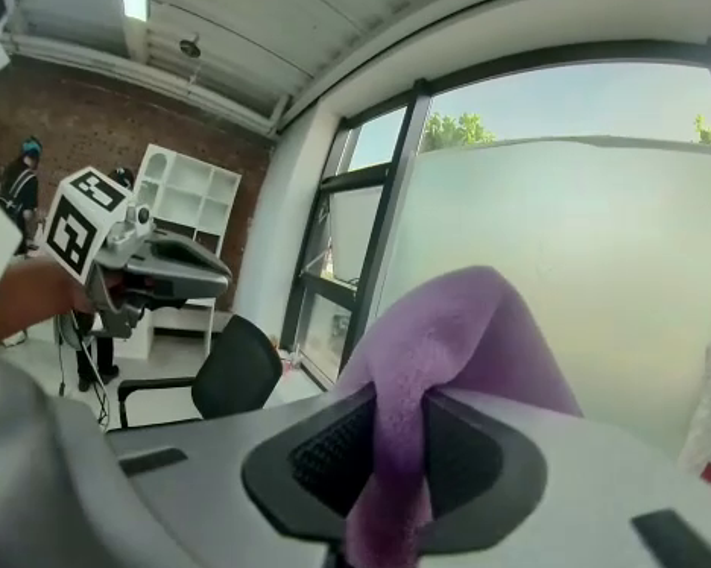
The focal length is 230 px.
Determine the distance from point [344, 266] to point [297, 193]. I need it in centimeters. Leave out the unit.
79
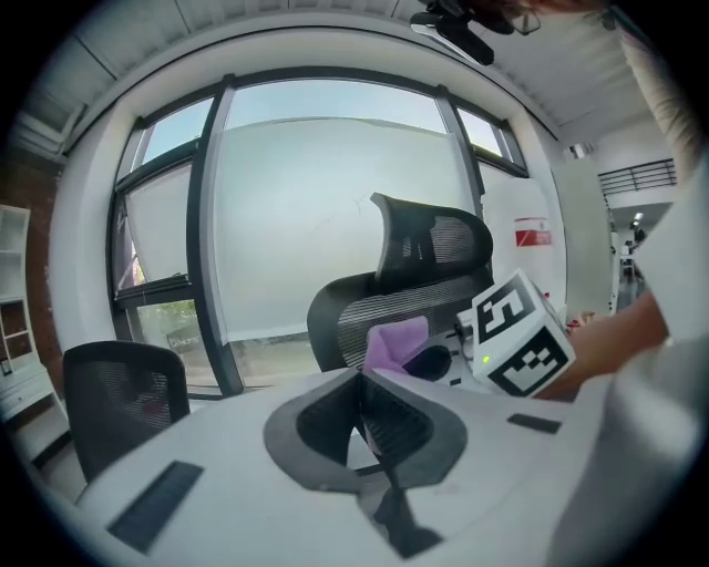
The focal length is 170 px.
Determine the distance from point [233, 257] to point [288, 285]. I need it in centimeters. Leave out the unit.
34
